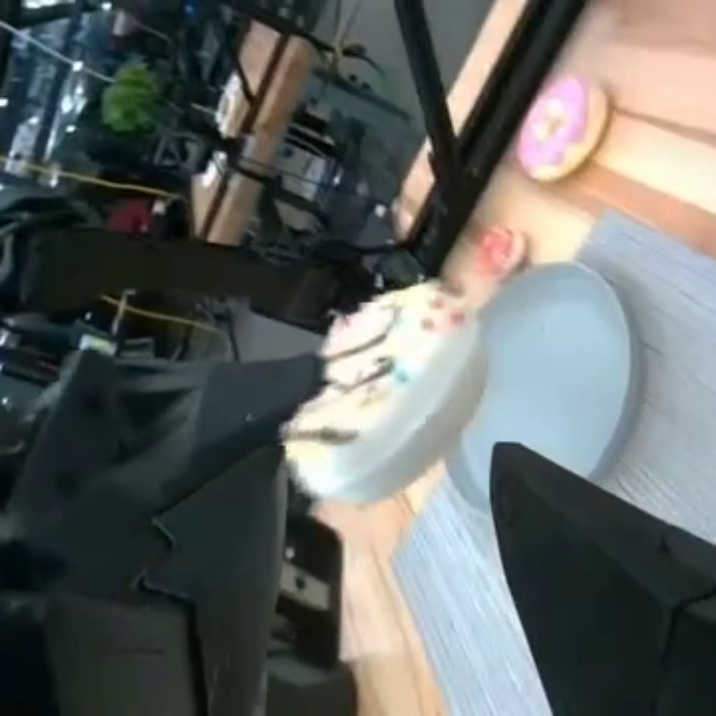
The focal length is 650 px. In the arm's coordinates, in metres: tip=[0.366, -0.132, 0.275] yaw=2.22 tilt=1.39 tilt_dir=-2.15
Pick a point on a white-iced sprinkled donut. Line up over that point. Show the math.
White-iced sprinkled donut: pixel (372, 430)
Where the gripper would land: (394, 477)
Gap right in the picture ≈ 0.004 m
Gap up in the picture ≈ 0.006 m
Picture right, in the arm's axes = (cos(yaw), sin(yaw)) = (cos(2.22), sin(2.22)) = (-0.605, 0.797)
Picture up, in the arm's axes = (-sin(yaw), cos(yaw)) = (-0.797, -0.605)
Move = gap right * picture right + gap up * picture up = 0.004 * (-0.605, 0.797) + 0.006 * (-0.797, -0.605) = (-0.007, 0.000) m
Target = tip + move = (0.366, -0.132) + (-0.007, 0.000) = (0.359, -0.132) m
Distance to move = sqrt((-0.007)^2 + 0.000^2) = 0.007 m
Lined up to begin with (within 0.02 m)? 0.007 < 0.02, so yes
